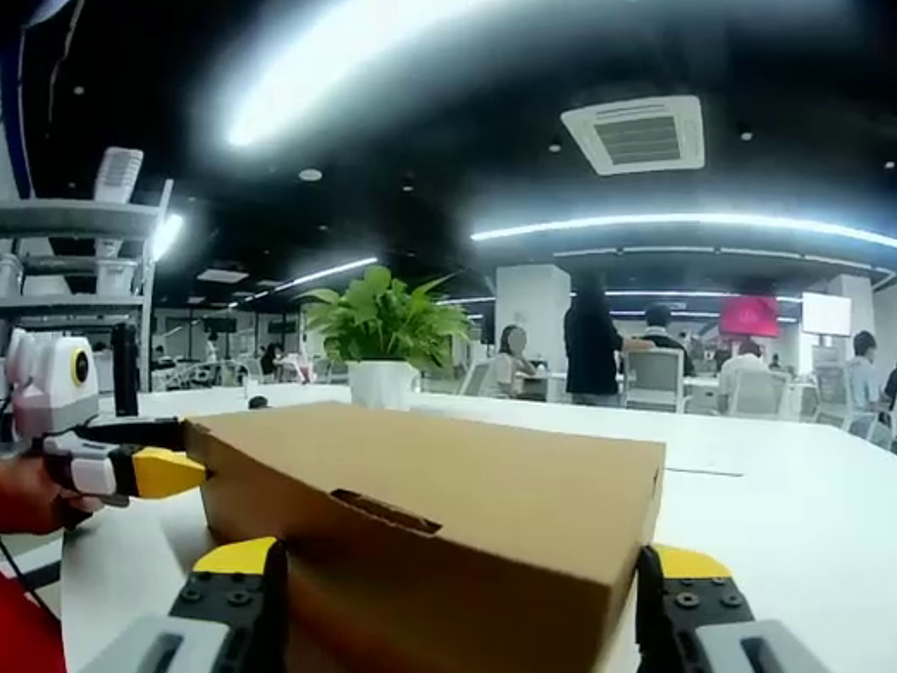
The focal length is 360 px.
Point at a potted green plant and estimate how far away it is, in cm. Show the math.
Position in the image: (388, 329)
Endpoints: (337, 360), (442, 305)
Size in pixels = √((442 - 337)² + (360 - 305)²) = 119 px
True size ≈ 26.7 cm
Depth = focal length · true size / size in pixels = 360 · 26.7 / 119 = 80.8 cm
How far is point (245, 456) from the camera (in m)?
0.15
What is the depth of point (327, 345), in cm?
80.8
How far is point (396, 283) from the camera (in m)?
0.78
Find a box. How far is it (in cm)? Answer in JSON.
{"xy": [463, 551], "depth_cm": 7.8}
